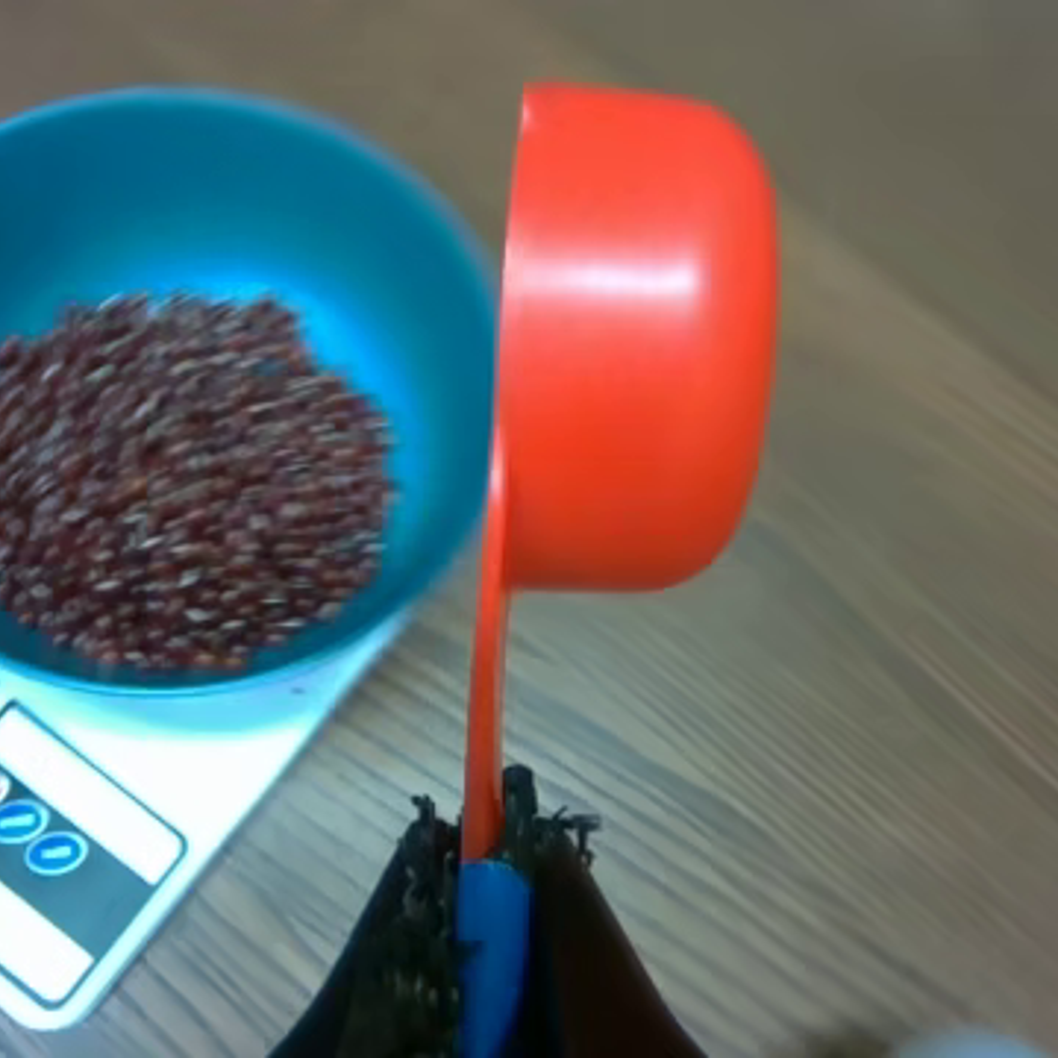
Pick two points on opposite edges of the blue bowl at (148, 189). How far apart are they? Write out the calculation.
True size: about 16.4 cm
Opposite edges: (136, 692), (157, 90)
Size in the image = sqrt((157 - 136)^2 + (692 - 90)^2) = 602 px
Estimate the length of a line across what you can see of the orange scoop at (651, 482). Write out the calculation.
True size: about 2.7 cm
Opposite edges: (493, 470), (748, 490)
Size in the image = sqrt((748 - 493)^2 + (490 - 470)^2) = 256 px
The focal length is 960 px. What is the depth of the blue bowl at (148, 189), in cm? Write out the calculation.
Distance from the camera = focal length * true size / size in the image = 960 * 16.4 / 602 = 26.2 cm
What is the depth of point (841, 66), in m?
0.480
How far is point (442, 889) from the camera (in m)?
0.076
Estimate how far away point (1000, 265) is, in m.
0.454
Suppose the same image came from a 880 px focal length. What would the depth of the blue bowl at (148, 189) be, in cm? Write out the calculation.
Distance from the camera = focal length * true size / size in the image = 880 * 16.4 / 602 = 24.0 cm
